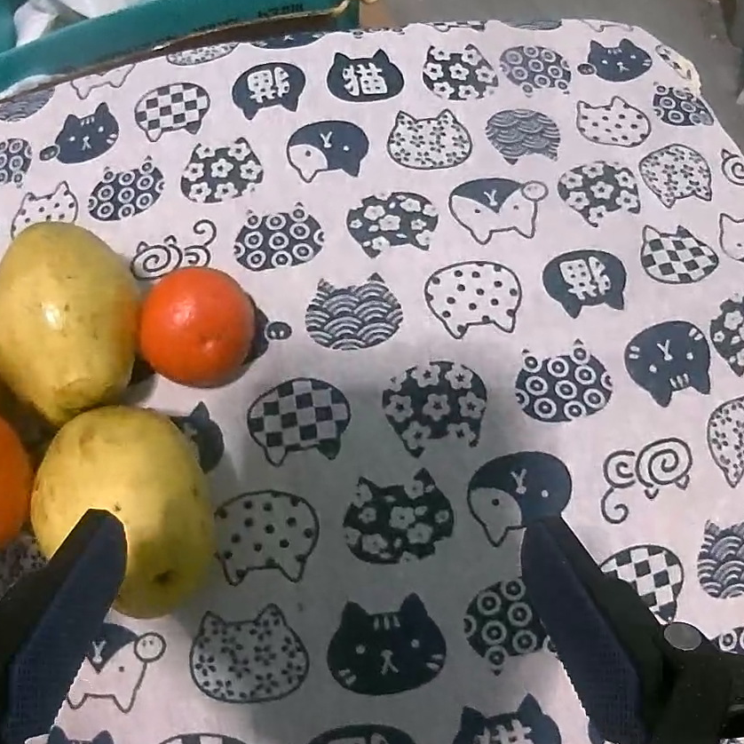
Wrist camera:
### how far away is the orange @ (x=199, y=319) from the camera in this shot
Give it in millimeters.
195

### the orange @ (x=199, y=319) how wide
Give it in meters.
0.043

